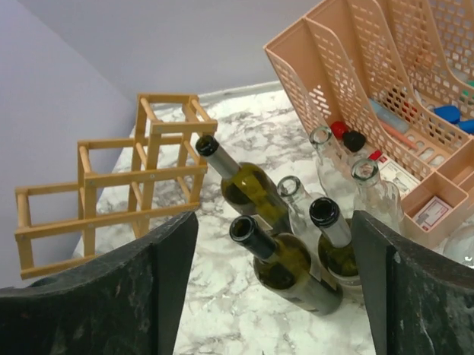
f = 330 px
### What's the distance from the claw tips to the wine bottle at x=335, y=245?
~22.2cm

